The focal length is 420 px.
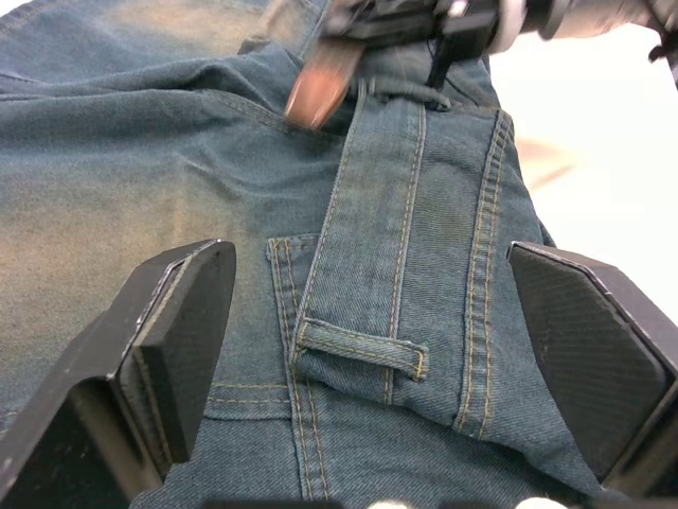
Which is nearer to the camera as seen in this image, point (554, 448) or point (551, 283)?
point (551, 283)

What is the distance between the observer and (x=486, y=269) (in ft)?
0.68

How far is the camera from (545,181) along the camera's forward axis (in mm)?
294

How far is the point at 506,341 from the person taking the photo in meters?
0.18

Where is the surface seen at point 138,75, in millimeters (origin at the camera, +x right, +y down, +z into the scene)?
(-132, -118, 272)

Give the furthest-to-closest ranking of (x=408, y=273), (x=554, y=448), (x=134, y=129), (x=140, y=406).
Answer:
(x=134, y=129), (x=408, y=273), (x=554, y=448), (x=140, y=406)

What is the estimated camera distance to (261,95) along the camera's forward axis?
0.916ft

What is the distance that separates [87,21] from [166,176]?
0.22 meters

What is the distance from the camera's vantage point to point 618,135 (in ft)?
1.16

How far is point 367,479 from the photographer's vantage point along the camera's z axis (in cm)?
15.0

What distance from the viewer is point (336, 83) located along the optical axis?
24.6cm

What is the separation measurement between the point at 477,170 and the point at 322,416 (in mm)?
171

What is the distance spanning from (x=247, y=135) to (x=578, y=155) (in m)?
0.25

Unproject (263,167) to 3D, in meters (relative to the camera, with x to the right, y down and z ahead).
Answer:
(-0.044, -0.051, 0.247)

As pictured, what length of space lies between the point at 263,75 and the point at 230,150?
7.2 cm

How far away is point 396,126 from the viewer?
0.26 m

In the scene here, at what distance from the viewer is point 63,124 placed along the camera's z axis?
24.6 centimetres

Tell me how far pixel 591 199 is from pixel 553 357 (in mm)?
250

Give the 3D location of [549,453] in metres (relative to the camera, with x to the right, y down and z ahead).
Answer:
(0.076, 0.071, 0.147)

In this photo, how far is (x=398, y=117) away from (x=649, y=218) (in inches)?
7.44

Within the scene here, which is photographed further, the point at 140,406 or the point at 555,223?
the point at 555,223

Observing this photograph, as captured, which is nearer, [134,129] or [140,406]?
[140,406]

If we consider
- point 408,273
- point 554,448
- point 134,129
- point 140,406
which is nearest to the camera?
point 140,406
